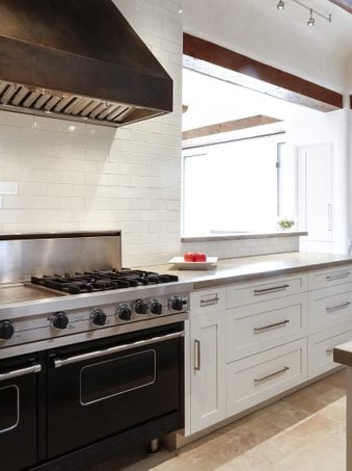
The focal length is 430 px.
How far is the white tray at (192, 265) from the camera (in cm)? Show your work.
Edge pixels: (168, 263), (217, 263)
Actual size ≈ 31.3 cm
Size in pixels = 217 - 168 = 49 px
Depth = focal length × actual size / size in pixels = 430 × 31.3 / 49 = 274.7 cm
